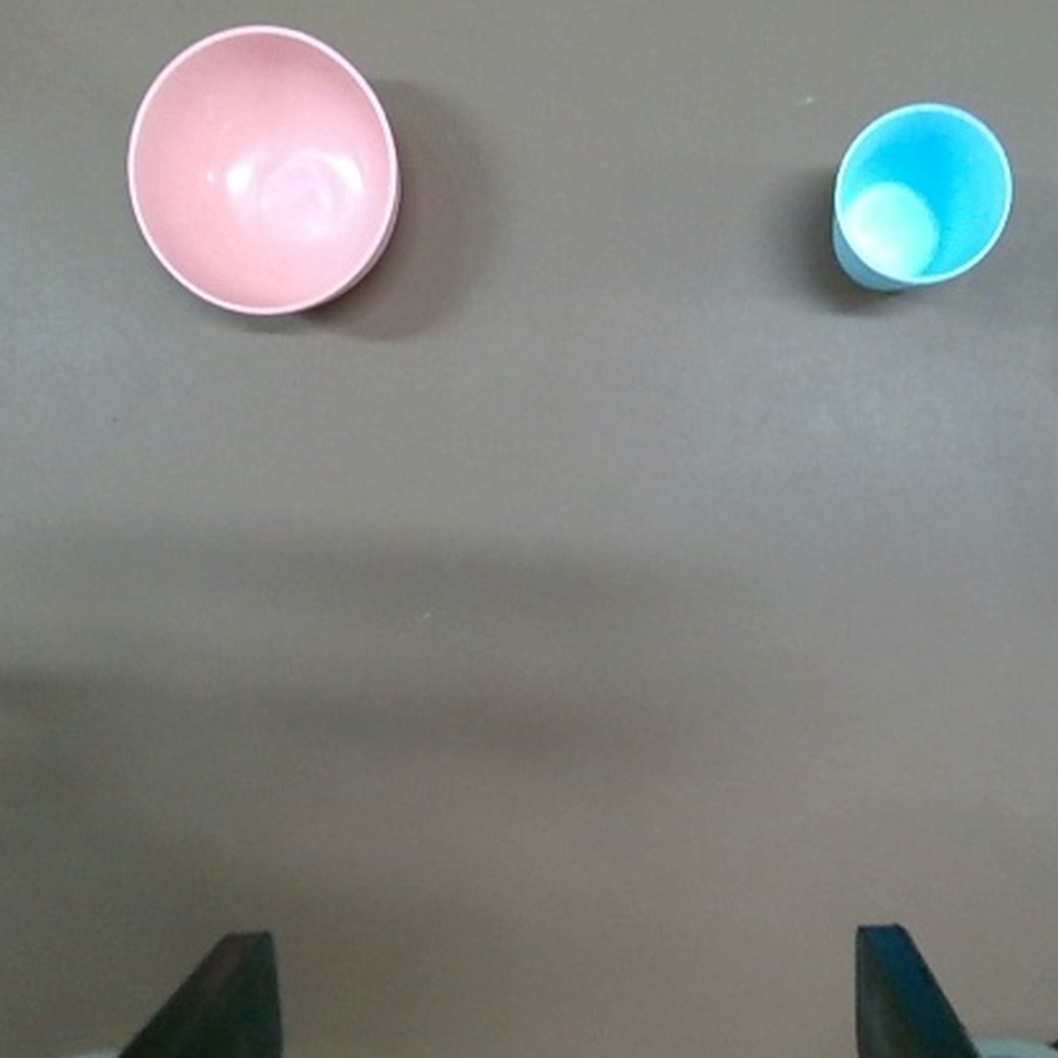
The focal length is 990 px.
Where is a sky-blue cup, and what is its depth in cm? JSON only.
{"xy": [924, 178], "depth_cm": 48.5}
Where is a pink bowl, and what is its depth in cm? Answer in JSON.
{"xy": [260, 153], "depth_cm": 51.0}
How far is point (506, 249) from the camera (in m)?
0.52
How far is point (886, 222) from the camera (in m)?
0.50
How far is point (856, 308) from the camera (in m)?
0.51
